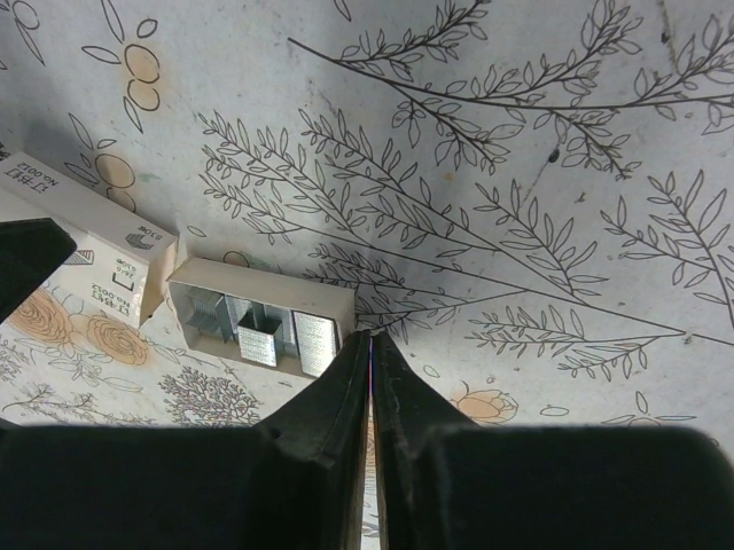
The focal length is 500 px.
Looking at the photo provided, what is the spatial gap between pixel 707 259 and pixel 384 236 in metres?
0.075

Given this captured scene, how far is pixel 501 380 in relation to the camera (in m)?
0.150

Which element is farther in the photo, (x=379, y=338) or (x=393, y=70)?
(x=379, y=338)

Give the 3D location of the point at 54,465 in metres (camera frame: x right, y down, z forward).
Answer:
(-0.020, 0.012, 0.032)

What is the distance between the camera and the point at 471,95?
10.3 centimetres

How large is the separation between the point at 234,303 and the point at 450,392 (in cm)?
7.4

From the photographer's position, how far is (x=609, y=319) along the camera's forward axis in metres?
0.126

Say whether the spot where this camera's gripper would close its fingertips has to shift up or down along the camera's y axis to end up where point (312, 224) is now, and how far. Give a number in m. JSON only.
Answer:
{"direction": "up", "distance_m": 0.034}

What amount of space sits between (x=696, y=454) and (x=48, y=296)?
0.715ft

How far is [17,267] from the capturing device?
0.128m

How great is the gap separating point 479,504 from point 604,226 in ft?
0.321

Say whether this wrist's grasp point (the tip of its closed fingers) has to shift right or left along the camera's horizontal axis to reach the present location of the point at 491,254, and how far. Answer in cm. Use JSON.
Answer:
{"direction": "right", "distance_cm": 3.0}

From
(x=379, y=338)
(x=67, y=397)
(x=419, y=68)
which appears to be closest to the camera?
(x=419, y=68)

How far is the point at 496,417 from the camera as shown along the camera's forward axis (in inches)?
6.34

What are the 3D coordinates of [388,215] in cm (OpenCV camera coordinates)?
(0.5, -1.5, 12.7)

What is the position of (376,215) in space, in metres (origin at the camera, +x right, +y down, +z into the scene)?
(0.003, -0.015, 0.128)

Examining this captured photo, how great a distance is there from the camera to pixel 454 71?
0.333ft

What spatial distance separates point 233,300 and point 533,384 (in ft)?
0.306

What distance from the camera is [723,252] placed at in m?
0.108

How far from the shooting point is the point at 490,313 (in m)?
0.136

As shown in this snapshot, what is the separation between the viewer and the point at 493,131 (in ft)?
0.349

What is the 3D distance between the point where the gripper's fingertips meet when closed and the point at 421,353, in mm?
17

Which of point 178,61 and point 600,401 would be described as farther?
point 600,401

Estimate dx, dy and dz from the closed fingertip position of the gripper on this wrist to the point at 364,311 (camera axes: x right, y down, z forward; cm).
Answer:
(-0.2, -0.9, 0.0)

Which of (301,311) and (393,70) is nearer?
(393,70)

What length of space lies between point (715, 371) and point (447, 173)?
87 mm

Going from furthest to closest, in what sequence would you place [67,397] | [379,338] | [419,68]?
[67,397]
[379,338]
[419,68]
